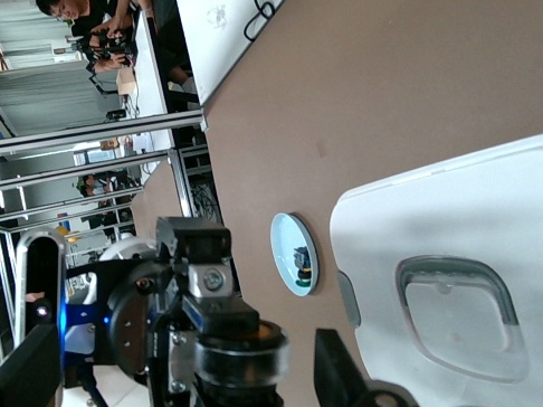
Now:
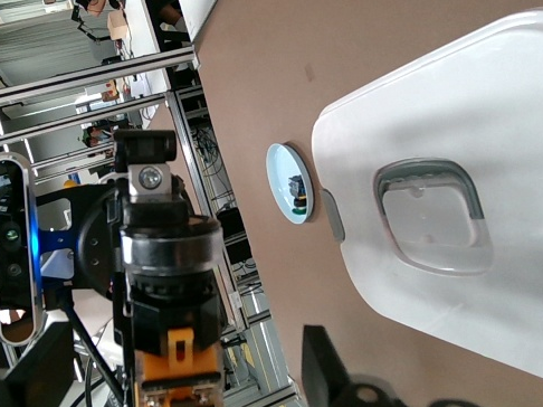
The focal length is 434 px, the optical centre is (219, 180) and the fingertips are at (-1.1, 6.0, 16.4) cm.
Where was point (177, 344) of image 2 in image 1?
out of view
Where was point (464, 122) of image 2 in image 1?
[498, 227]
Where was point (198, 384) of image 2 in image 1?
out of view
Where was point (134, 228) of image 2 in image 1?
[207, 337]
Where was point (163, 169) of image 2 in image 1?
[224, 271]
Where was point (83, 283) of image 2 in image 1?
[104, 360]
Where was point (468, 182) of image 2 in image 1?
[501, 287]
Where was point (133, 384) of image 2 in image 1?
out of view
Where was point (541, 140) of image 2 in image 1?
out of view
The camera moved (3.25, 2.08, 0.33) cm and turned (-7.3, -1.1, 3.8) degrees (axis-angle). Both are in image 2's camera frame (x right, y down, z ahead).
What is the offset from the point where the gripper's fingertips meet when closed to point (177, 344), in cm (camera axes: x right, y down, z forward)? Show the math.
Same point in image 1: out of view, so can't triangulate
Depth by eye ≈ 16.4 cm
Right of the camera = (x − centre x) × depth ÷ focal length = (177 − 219) × 16.4 ÷ 434 = -1.6 cm
Down from the camera = (y − centre y) × depth ÷ focal length = (344 − 180) × 16.4 ÷ 434 = 6.2 cm
Offset = (right, down, depth) − fingertips = (-1.6, 6.2, 16.4) − (-1.1, 6.0, 16.4) = (-0.5, 0.2, 0.0) cm
Between the fingers? yes
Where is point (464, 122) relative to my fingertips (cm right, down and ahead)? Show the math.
Same point in image 1: (498, 227)
Lens distortion: small
With the camera's turn undone = (498, 227) rotated by (7.3, 1.1, -3.8) degrees = (510, 153)
Parallax in x = 510 − 464 = 46 px
Pixels from centre = 510 − 219 = 291 px
Depth = (focal length × move right − pixels from centre × move ahead) ÷ parallax = (434 × 3.25 − 291 × 0.33) ÷ 46 = (1410.5 − 96.03) ÷ 46 = 1314.47 ÷ 46 = 28.6 cm
Right of the camera = (x − centre x) × depth ÷ focal length = (464 − 219) × 28.6 ÷ 434 = 16.1 cm
Down from the camera = (y − centre y) × depth ÷ focal length = (122 − 180) × 28.6 ÷ 434 = -3.8 cm
Offset = (right, down, depth) − fingertips = (16.1, -3.8, 28.6) − (-1.1, 6.0, 16.4) = (17.2, -9.8, 12.2) cm
Between the fingers? no
